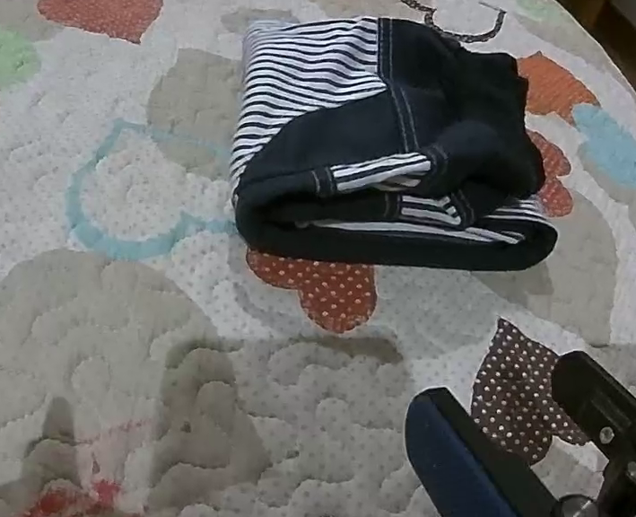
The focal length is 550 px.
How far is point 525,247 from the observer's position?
0.272 metres

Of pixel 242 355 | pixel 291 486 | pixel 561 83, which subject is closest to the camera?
pixel 291 486

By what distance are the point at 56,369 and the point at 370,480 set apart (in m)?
0.120

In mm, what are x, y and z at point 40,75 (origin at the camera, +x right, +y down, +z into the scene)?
(-156, -107, 277)

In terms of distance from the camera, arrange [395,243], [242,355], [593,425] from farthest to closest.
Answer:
[395,243] > [242,355] > [593,425]

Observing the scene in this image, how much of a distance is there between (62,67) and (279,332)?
8.17 inches

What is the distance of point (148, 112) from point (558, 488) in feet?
0.891

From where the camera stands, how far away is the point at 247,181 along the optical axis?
22.0 cm

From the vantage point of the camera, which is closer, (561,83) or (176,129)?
(176,129)

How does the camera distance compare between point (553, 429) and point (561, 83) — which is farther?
point (561, 83)

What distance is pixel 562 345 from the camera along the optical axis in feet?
0.851

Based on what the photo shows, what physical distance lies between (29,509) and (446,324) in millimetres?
184

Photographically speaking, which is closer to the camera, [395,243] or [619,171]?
[395,243]

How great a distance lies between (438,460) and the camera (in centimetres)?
10.3

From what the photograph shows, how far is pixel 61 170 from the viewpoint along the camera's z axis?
0.238m

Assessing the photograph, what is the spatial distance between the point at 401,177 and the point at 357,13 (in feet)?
0.866

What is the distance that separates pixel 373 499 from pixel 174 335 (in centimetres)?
9.7

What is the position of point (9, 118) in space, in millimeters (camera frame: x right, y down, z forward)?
(-159, -74, 250)

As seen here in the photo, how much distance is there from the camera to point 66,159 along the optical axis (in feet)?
0.796

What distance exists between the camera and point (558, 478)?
0.679ft

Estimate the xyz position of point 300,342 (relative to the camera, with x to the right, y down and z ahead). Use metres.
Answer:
(-0.006, 0.033, 0.218)

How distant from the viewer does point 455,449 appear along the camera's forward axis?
3.78 inches

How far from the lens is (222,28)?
14.00 inches
